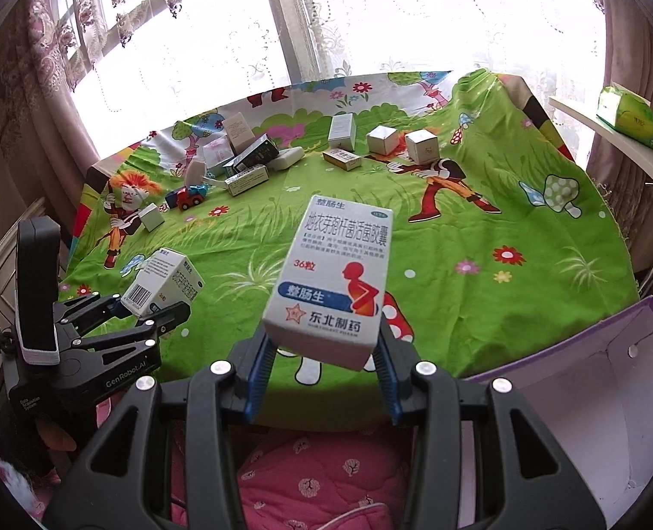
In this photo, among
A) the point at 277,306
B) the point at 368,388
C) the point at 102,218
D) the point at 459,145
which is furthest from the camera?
the point at 102,218

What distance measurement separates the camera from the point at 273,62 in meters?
0.528

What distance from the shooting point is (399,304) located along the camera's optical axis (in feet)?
0.705

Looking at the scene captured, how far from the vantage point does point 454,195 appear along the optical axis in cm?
30.5

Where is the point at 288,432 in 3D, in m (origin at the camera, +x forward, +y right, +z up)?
(0.230, -0.039, -0.172)

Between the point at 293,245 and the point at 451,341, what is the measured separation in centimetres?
14.6

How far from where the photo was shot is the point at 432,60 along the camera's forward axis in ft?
1.516

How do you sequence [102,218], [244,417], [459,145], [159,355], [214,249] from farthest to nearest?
[102,218]
[459,145]
[214,249]
[159,355]
[244,417]

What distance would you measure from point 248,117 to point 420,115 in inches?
15.94

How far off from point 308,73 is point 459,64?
38.7 centimetres

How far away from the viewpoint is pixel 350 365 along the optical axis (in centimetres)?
10.0

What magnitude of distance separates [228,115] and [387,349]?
683 mm

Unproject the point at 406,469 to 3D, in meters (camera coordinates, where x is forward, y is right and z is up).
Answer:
(0.173, 0.069, -0.181)

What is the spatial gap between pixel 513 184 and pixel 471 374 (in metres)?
0.234

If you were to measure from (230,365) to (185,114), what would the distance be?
2.599 ft

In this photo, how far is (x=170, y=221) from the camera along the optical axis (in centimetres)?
42.0

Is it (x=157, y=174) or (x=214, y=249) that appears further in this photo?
(x=157, y=174)

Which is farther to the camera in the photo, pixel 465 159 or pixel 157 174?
pixel 157 174

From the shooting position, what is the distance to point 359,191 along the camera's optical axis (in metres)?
0.349

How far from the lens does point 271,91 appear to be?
54.4 centimetres

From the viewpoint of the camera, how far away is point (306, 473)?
0.571 feet

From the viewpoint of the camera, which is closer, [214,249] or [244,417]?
[244,417]

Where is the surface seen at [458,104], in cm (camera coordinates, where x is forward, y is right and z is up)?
(35.3, 23.1, 27.4)
